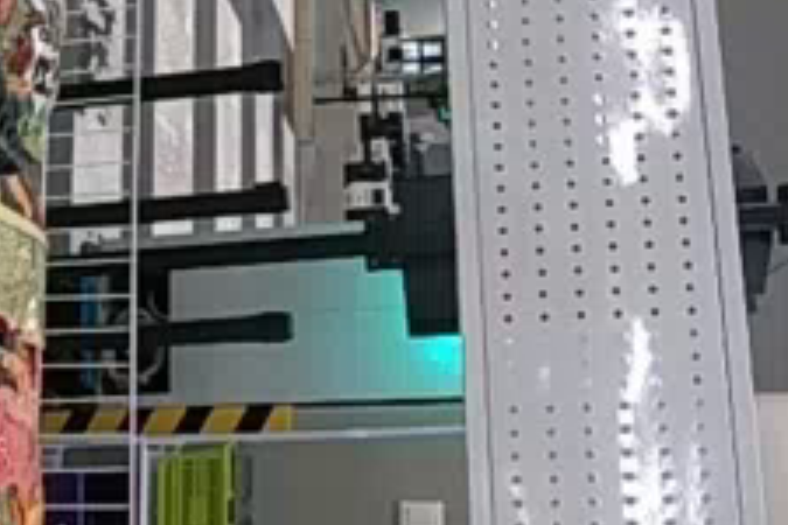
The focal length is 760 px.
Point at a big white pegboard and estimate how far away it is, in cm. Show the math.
Position in the image: (618, 516)
Edge pixels: (464, 284), (737, 272)
Span in the image = √((737 - 464)² + (284 - 272)²) = 273 px
Actual span ≈ 19.2 cm
Distance from the camera = focal length × actual span / span in the image = 760 × 19.2 / 273 = 53.5 cm
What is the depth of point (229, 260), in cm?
157.5
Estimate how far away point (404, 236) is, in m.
1.512
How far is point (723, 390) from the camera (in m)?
0.525
